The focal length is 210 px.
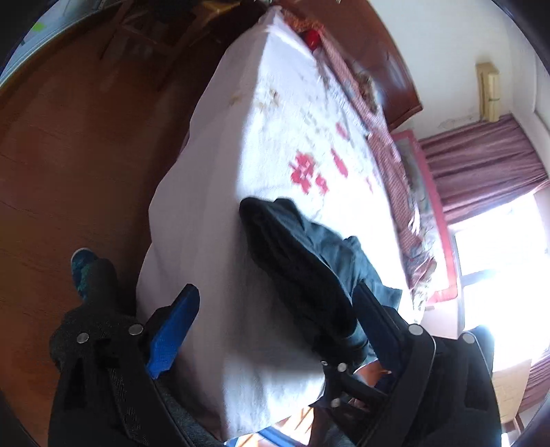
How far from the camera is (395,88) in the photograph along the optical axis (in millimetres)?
1471

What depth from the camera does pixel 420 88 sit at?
1423 mm

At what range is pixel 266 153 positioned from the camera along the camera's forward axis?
0.267 meters

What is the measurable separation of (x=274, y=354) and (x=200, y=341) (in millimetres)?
77

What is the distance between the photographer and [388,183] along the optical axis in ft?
3.439

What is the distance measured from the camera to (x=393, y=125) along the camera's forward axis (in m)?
1.867

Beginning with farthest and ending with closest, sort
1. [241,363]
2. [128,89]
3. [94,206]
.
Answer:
1. [128,89]
2. [94,206]
3. [241,363]

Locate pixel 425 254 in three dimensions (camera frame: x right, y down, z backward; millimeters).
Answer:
(806, 125, -928)

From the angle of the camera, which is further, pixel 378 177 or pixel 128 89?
pixel 378 177

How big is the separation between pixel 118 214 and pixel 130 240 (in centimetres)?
9.1

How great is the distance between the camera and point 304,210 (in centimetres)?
30.2

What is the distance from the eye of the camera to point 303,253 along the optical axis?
0.482ft

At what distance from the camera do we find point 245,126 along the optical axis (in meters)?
0.247

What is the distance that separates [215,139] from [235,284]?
18.8 centimetres

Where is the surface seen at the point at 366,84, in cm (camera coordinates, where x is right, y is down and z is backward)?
(69.3, -111.2, -122.2)

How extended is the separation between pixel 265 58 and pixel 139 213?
57.9 centimetres

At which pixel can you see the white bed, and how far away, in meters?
[213, 206], 0.201 meters
